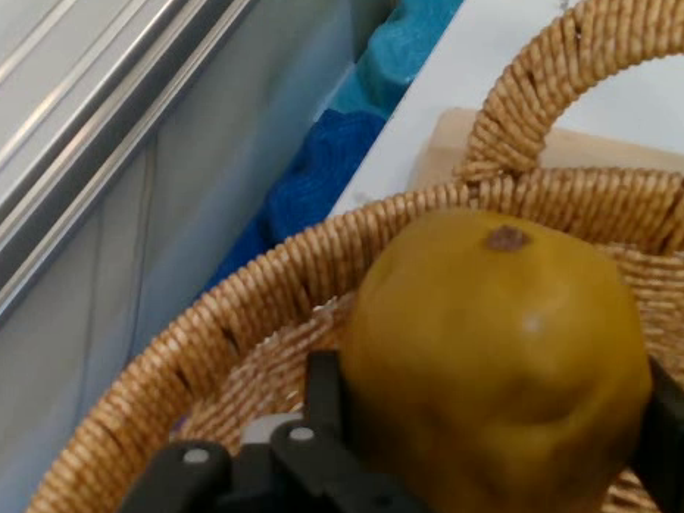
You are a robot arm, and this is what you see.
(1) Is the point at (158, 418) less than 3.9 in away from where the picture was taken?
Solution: Nope
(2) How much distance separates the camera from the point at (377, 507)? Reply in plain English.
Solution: About 4 in from the camera.
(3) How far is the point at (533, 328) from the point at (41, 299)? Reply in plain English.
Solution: 17 in
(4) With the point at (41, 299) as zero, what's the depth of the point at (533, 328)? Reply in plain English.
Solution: Something like -14 in.
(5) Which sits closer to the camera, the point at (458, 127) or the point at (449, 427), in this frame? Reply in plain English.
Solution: Should be the point at (449, 427).
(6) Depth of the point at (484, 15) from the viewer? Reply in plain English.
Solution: It's about 15 in away.
